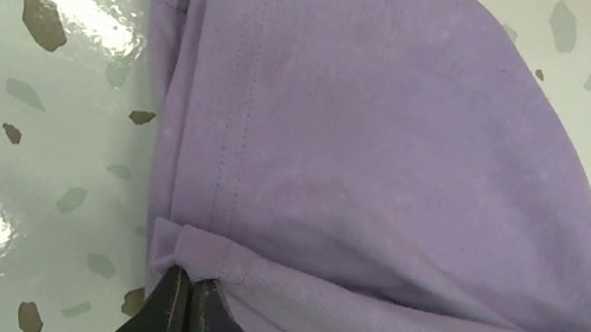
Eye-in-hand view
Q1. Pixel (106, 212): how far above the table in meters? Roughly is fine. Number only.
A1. 0.00

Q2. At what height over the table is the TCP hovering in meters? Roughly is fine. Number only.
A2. 0.05

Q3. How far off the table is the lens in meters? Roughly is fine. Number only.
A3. 0.20

